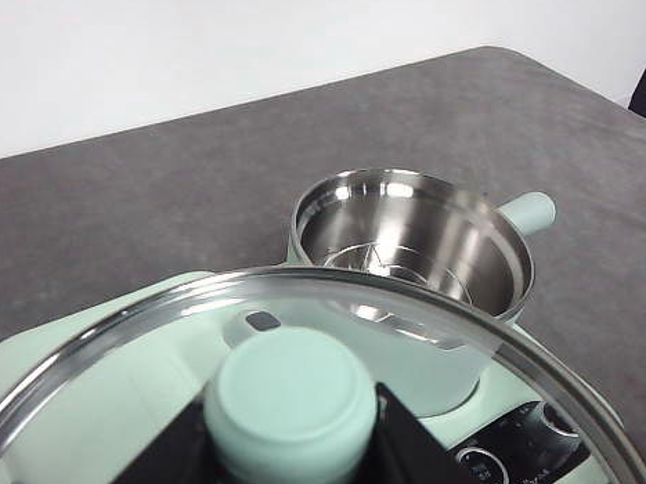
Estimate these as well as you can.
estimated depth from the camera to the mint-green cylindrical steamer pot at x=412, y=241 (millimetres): 475
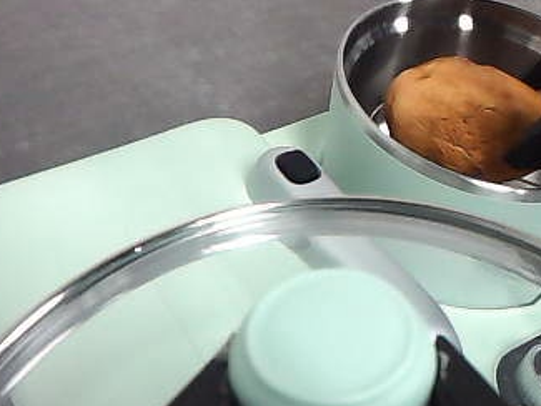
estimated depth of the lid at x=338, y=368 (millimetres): 103
